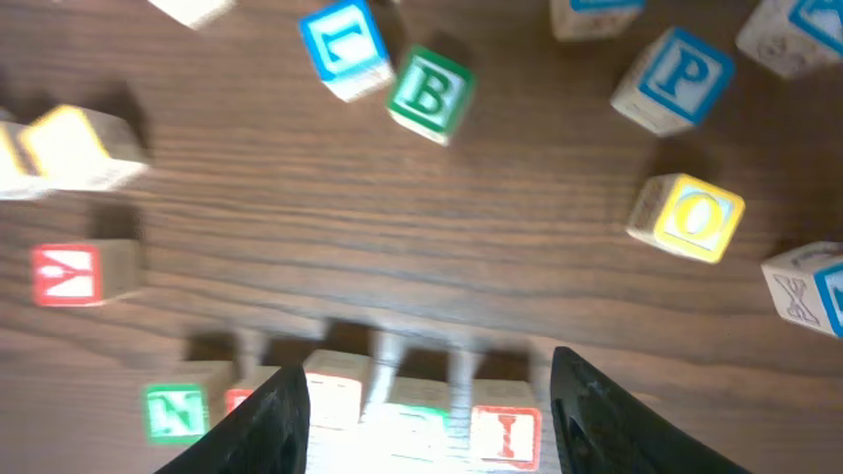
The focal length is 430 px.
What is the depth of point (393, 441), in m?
0.197
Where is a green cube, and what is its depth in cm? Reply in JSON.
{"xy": [431, 94], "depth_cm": 18.5}
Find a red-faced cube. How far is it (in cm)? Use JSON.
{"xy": [86, 275], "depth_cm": 20.3}
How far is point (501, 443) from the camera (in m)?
0.193
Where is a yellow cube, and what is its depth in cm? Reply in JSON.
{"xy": [81, 144], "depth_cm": 19.8}
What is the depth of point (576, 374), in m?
0.080
